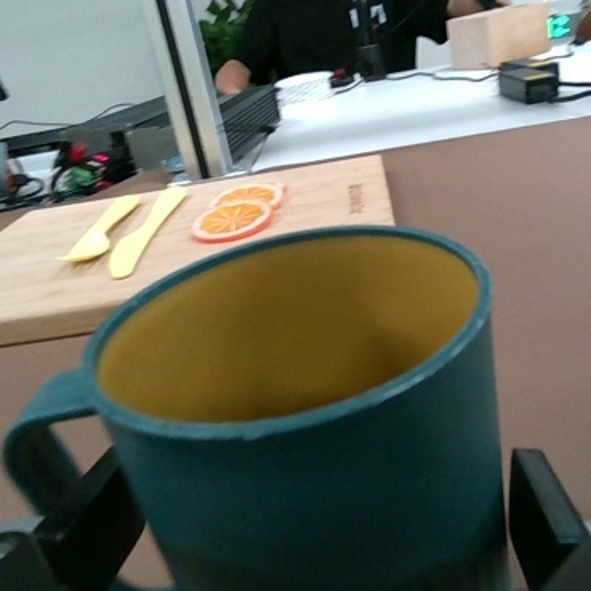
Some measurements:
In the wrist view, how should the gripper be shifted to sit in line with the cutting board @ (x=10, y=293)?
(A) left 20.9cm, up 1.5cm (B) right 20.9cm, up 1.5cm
(A)
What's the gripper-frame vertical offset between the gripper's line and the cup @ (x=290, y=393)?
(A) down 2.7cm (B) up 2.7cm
(B)
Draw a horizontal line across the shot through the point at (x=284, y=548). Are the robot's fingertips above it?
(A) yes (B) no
(A)
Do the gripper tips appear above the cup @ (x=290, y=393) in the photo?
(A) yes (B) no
(B)
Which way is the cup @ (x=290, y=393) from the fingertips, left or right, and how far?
left 0.8cm
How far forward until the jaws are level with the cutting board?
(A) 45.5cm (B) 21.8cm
(B)
